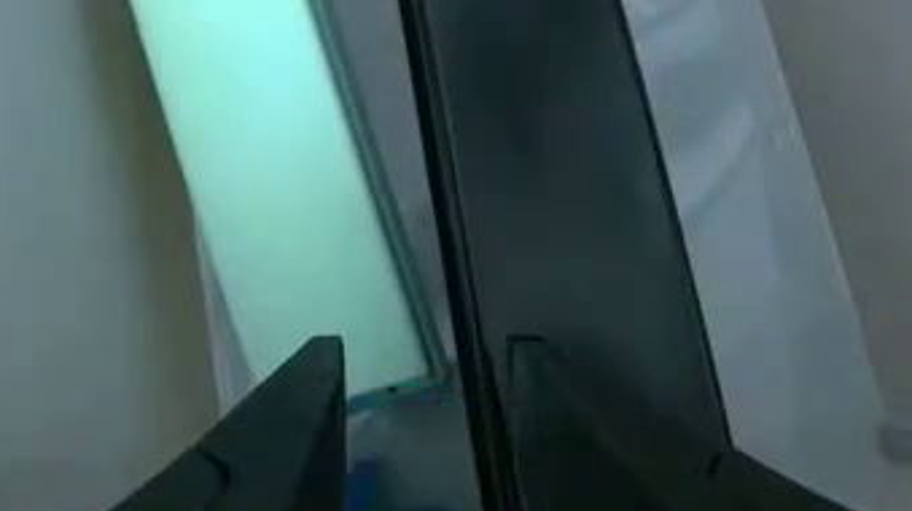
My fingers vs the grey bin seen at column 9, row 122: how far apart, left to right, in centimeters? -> 5.6 cm left, roughly.
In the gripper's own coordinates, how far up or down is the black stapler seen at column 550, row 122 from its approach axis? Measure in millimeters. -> It's 25 mm up.
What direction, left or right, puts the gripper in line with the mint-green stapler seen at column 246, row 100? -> Left for the mint-green stapler seen at column 246, row 100.
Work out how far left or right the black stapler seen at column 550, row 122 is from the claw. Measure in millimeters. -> About 19 mm right, I think.
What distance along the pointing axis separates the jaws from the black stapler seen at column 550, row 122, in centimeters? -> The black stapler seen at column 550, row 122: 2.4 cm.
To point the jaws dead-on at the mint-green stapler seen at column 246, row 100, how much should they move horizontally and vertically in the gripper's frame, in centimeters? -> Go 2.5 cm left and 2.5 cm up.
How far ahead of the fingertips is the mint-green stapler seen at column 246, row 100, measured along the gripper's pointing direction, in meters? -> Looks like 0.037 m.
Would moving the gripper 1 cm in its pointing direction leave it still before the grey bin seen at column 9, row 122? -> yes
